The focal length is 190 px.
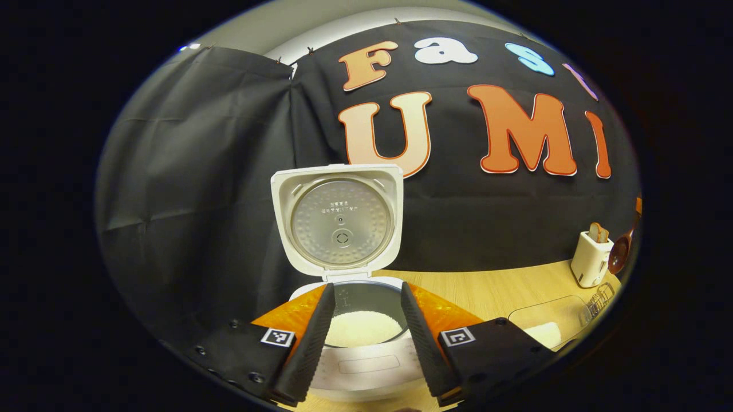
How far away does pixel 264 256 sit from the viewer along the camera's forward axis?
0.62 m

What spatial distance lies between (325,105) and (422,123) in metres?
0.47

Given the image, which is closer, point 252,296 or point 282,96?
point 252,296

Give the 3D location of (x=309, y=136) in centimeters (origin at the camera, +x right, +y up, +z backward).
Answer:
(-25.8, 37.4, -75.8)

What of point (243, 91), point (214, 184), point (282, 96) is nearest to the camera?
point (214, 184)

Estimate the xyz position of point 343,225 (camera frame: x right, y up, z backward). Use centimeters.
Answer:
(-4.2, -3.9, -34.7)

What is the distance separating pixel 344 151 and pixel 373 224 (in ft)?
1.41

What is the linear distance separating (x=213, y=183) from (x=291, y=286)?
563mm

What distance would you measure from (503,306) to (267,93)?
1.33 meters

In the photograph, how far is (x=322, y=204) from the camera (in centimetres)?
32.6

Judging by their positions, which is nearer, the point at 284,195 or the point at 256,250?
the point at 284,195

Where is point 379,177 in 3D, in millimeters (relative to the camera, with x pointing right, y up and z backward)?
(26, 61, -321)

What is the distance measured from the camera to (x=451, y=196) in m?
0.49

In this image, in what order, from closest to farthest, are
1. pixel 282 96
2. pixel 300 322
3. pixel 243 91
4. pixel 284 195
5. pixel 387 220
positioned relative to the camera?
pixel 300 322
pixel 284 195
pixel 387 220
pixel 243 91
pixel 282 96

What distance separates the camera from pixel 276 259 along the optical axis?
0.66m

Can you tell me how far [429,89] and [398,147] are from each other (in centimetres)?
24.7

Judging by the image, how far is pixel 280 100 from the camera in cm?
71.9

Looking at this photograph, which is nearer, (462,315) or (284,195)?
(462,315)

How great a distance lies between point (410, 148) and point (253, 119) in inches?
26.38

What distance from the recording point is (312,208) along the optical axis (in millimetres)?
326

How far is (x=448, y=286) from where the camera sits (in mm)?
512

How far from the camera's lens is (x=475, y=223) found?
0.48 meters

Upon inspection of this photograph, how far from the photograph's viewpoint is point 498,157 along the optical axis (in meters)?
0.38
